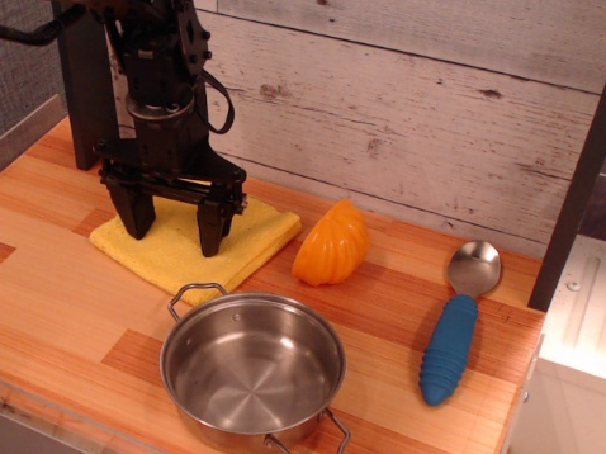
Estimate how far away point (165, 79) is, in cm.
43.1
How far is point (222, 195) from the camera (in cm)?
47.9
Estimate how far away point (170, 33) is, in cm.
43.5
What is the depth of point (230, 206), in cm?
48.4
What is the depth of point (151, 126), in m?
0.46
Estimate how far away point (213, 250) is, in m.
0.51
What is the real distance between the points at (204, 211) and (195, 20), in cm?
11.3
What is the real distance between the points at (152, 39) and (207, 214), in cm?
11.0
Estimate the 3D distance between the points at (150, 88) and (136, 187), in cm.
8.4
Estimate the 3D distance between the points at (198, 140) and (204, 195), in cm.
3.5
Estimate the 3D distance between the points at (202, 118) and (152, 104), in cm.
4.7
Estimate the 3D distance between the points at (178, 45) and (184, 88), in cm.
2.8
